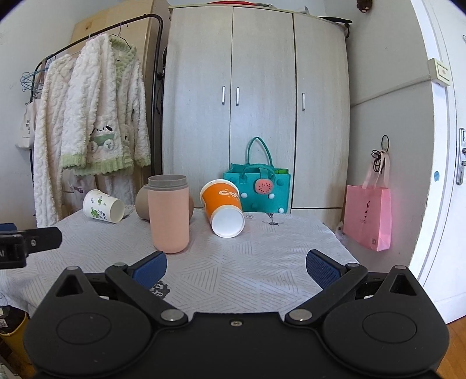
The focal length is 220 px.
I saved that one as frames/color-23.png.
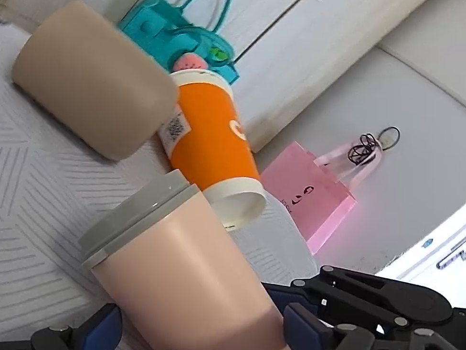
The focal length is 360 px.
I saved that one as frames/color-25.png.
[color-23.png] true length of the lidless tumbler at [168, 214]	12.0 centimetres
